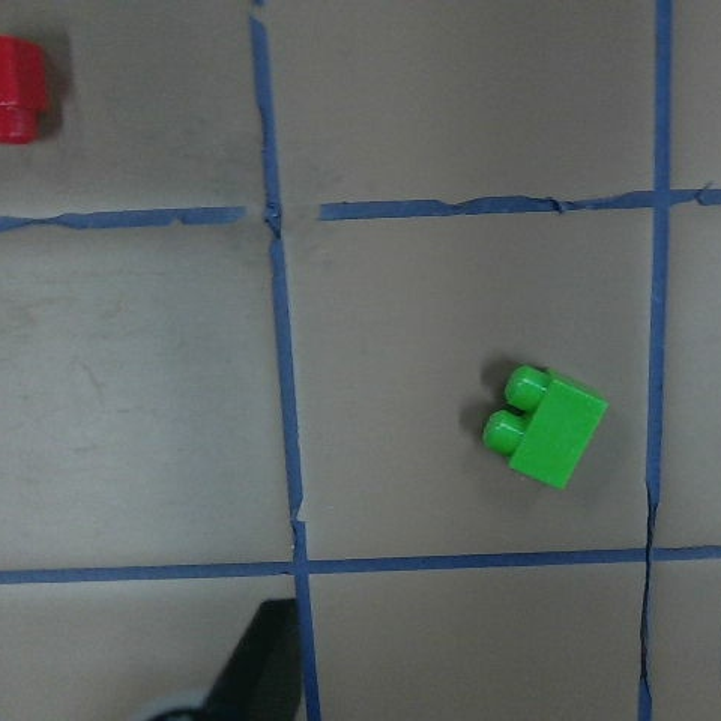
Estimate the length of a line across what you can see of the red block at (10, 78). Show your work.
True size ≈ 5.7 cm
Edge pixels: (10, 38), (10, 143)
Size in the image = 143 - 38 = 105 px
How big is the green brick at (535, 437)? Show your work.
True size ≈ 6.6 cm
Edge pixels: (518, 471), (566, 378)
Size in the image = √((566 - 518)² + (471 - 378)²) = 105 px
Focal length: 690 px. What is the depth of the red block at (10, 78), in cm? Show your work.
Distance from the camera = focal length · true size / size in the image = 690 · 5.7 / 105 = 37.5 cm
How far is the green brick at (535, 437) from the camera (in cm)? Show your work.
Distance from the camera = focal length · true size / size in the image = 690 · 6.6 / 105 = 43.4 cm
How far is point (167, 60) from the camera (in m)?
0.410
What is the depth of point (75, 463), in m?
0.466
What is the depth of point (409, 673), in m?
0.498
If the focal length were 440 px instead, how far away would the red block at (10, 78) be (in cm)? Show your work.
Distance from the camera = focal length · true size / size in the image = 440 · 5.7 / 105 = 23.9 cm
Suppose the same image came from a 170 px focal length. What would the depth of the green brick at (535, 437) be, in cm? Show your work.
Distance from the camera = focal length · true size / size in the image = 170 · 6.6 / 105 = 10.7 cm
